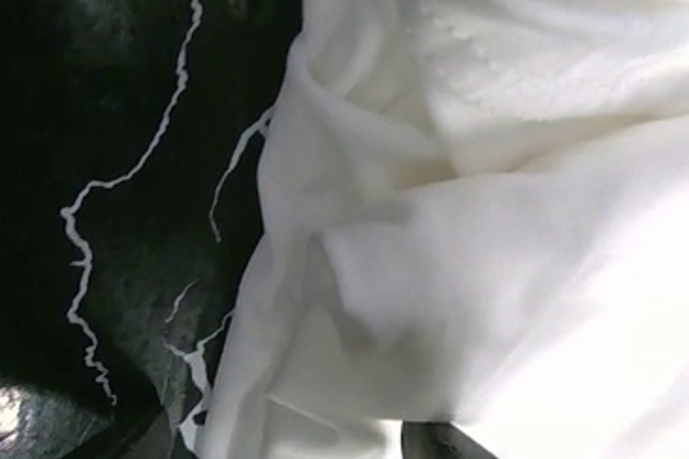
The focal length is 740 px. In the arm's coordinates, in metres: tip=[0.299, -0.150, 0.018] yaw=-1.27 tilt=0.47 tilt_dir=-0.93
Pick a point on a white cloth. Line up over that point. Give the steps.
White cloth: at (575, 162)
Going straight down, the gripper lands at: (277, 425)
Gap right in the image ~ 0.036 m
Gap up in the image ~ 0.062 m
Image right, in the arm's axes = (cos(yaw), sin(yaw)) = (cos(-1.27), sin(-1.27)) = (0.296, -0.955)
Image up, in the arm's axes = (-sin(yaw), cos(yaw)) = (0.955, 0.296)
Move = gap right * image right + gap up * image up = 0.036 * (0.296, -0.955) + 0.062 * (0.955, 0.296) = (0.070, -0.016) m
Target = tip + move = (0.299, -0.150) + (0.070, -0.016) = (0.369, -0.166) m
Distance to move = sqrt(0.070**2 + (-0.016)**2) = 0.072 m
Lined up before the move (within 0.02 m)? 0.072 >= 0.02, so no
